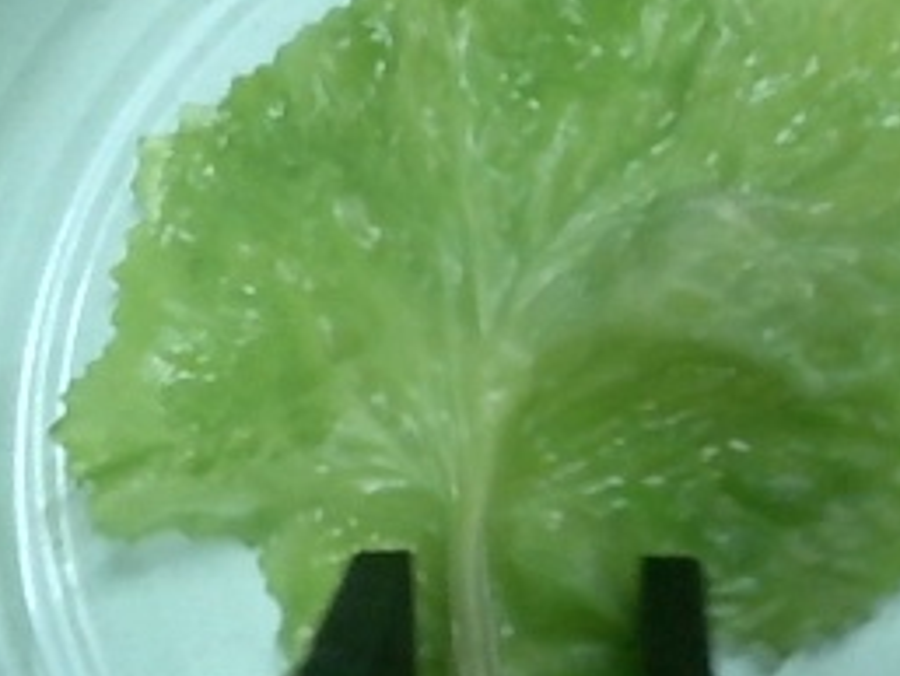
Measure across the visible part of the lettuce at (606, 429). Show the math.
Real size ≈ 10.6 cm
Edge pixels: (212, 103), (851, 632)
Size in pixels = sqrt((851 - 212)^2 + (632 - 103)^2) = 830 px
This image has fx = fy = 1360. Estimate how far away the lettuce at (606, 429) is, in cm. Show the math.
Depth = focal length * real size / size in pixels = 1360 * 10.6 / 830 = 17.4 cm
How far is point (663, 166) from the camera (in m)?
0.166
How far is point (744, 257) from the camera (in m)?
0.157
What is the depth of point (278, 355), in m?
0.166
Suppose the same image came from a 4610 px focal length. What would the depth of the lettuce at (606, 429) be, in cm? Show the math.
Depth = focal length * real size / size in pixels = 4610 * 10.6 / 830 = 58.9 cm
